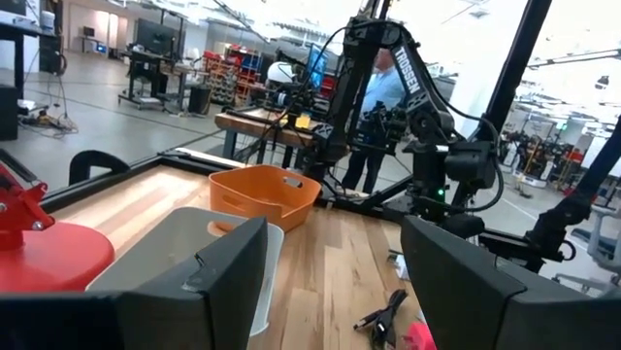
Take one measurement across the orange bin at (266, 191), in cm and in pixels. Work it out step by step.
Physical size: about 18.9 cm
Edges: (210, 178), (310, 208)
Apparent size = sqrt((310 - 210)^2 + (208 - 178)^2) = 104 px
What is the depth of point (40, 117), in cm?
337.1
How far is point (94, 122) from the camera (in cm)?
359.8
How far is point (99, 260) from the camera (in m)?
0.35
